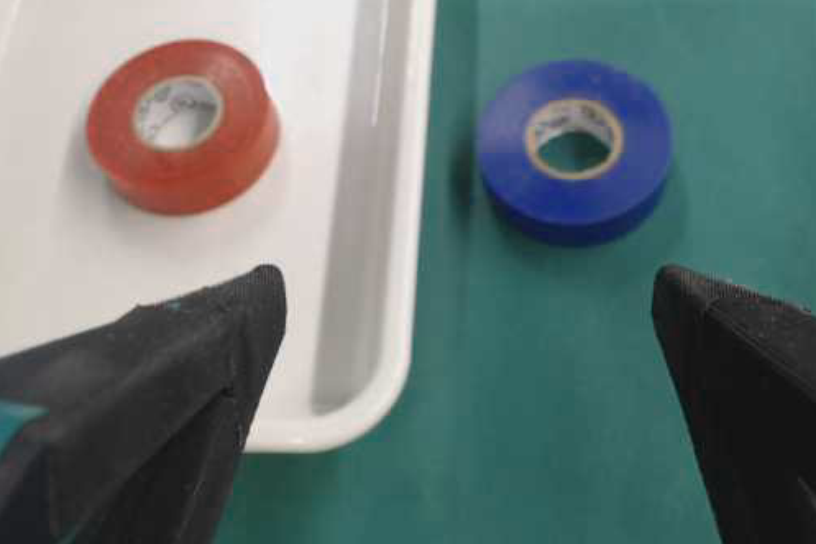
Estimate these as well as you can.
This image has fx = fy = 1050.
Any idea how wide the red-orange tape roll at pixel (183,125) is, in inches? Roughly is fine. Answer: Probably around 3 inches.
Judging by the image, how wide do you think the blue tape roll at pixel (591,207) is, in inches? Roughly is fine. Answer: I'd put it at 3 inches.
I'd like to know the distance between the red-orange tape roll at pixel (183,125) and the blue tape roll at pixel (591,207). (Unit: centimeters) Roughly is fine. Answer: ~17 centimeters
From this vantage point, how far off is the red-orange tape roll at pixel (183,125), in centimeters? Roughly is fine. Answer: The camera is 44 centimeters from the red-orange tape roll at pixel (183,125).
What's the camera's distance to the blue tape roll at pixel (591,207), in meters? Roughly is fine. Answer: Around 0.39 meters.
